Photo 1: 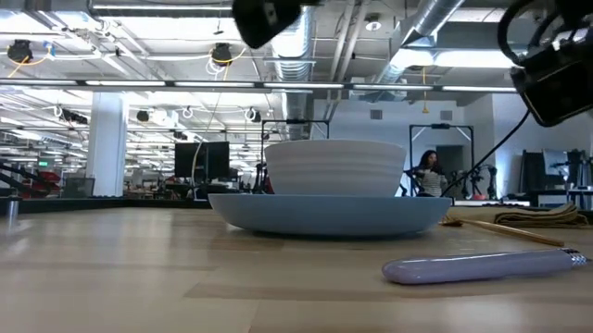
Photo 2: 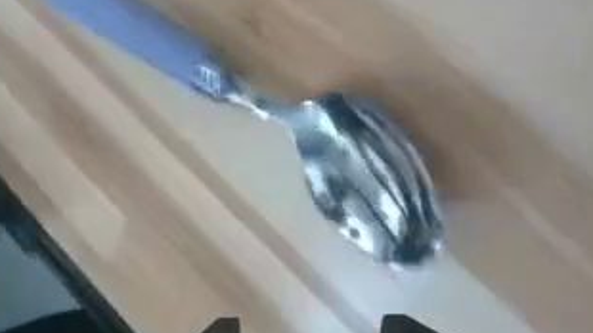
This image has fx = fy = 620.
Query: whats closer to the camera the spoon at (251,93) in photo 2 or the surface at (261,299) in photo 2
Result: the spoon at (251,93) in photo 2
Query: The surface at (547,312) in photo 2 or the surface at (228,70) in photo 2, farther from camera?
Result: the surface at (228,70) in photo 2
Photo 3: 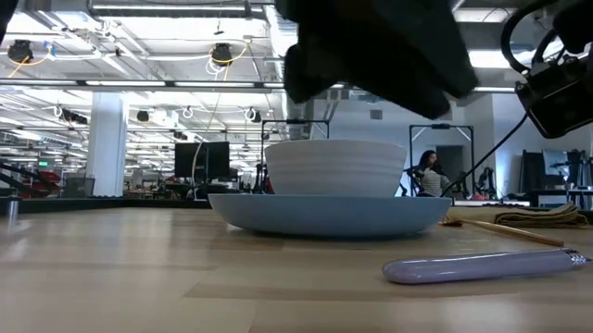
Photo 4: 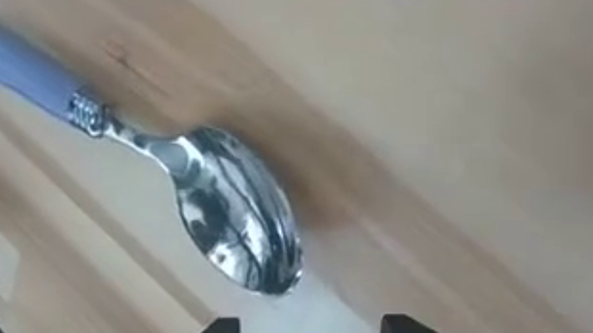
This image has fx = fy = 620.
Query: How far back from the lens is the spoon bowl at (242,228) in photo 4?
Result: 13.6 cm
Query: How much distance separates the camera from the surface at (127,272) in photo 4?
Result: 19.3 cm
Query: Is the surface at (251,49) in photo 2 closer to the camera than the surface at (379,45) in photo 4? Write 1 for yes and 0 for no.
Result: 0
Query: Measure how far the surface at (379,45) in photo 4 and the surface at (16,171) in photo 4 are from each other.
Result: 14.2 cm
